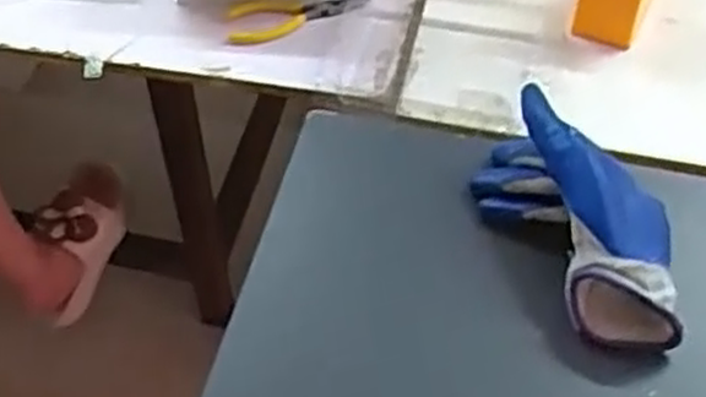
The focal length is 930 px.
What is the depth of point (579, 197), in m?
0.571
